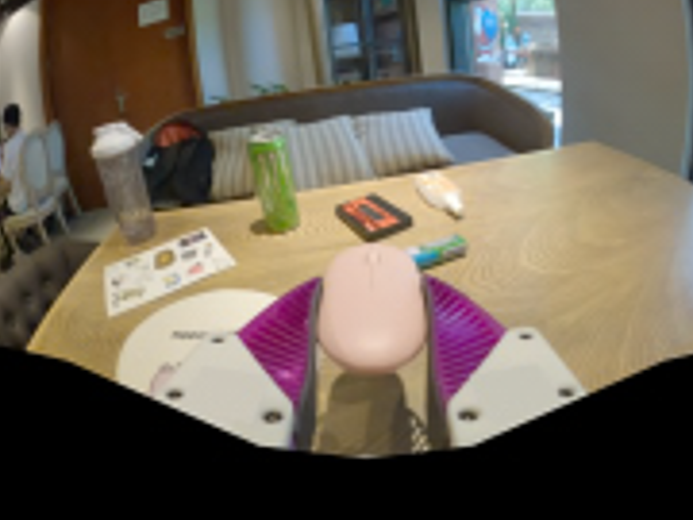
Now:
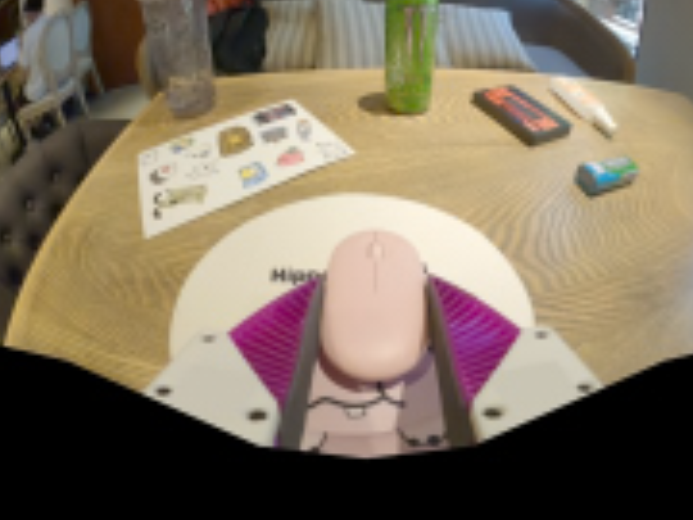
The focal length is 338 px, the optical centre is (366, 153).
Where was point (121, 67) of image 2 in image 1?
[94, 190]
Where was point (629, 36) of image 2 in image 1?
[555, 96]
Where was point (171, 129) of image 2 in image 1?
[126, 250]
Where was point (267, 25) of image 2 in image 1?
[213, 155]
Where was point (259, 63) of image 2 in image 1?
[207, 192]
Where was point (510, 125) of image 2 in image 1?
[356, 228]
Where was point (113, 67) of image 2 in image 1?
[87, 189]
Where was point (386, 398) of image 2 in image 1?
hidden
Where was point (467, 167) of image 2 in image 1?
[310, 266]
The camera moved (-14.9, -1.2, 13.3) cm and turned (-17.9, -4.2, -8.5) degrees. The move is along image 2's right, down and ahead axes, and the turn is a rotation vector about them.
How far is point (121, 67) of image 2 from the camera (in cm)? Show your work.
Match in image 1: (94, 190)
Lens distortion: too large to triangulate
Depth: about 254.8 cm
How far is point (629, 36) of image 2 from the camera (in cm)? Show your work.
Match in image 1: (555, 96)
Lens distortion: too large to triangulate
Depth: about 124.1 cm
